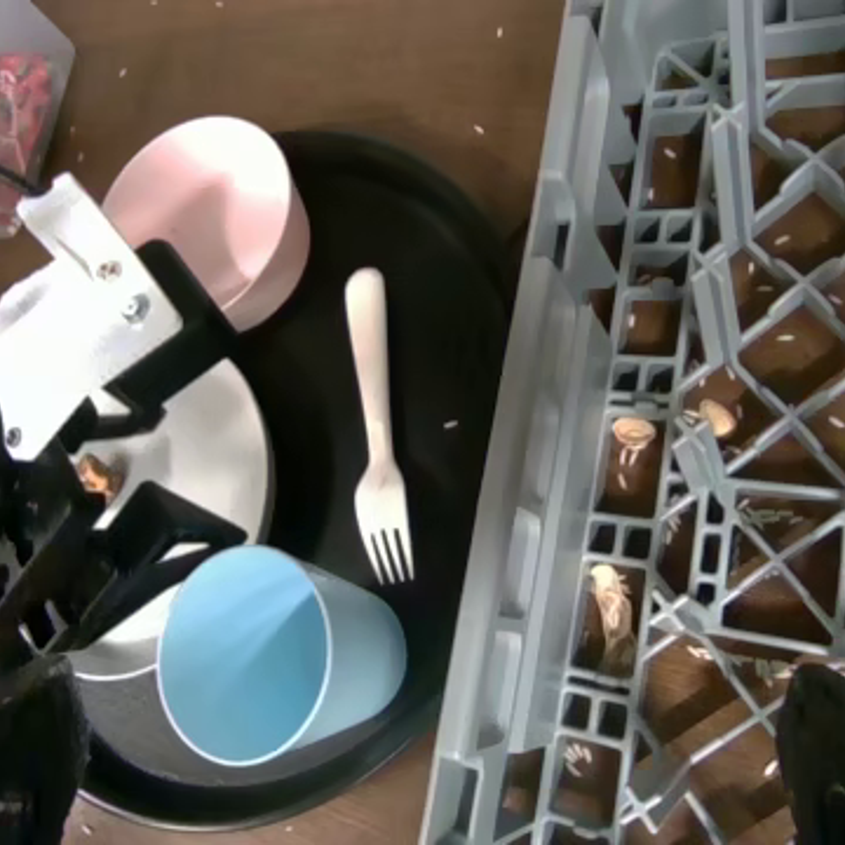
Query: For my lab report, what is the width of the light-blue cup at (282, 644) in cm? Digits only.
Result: 9.1
